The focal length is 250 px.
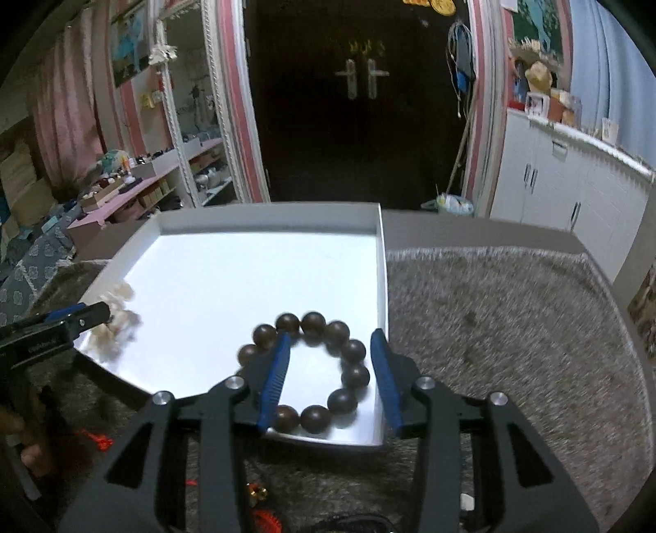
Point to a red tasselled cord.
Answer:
(98, 443)

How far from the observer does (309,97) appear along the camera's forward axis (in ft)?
4.417

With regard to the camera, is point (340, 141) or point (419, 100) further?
point (340, 141)

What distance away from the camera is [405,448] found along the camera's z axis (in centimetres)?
12.3

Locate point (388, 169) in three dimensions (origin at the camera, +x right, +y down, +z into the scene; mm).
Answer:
(410, -687, 1608)

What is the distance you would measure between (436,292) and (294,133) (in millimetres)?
1640

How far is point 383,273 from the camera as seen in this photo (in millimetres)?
198

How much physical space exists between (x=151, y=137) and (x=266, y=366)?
76.49 inches

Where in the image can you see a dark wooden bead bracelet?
[355, 375]

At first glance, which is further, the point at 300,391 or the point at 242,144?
the point at 242,144

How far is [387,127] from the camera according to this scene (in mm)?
1417

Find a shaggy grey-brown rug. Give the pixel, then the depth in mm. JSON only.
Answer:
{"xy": [492, 328], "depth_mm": 182}

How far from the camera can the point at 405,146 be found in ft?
4.853

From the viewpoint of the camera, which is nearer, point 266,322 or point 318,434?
point 318,434

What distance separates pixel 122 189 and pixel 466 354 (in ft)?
5.375

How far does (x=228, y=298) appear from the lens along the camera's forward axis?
229mm

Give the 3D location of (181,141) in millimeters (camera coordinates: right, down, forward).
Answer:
(-961, -834, 1283)

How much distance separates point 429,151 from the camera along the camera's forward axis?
147.1 cm

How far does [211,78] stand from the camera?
3.246 ft

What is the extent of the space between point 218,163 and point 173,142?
70.1 cm
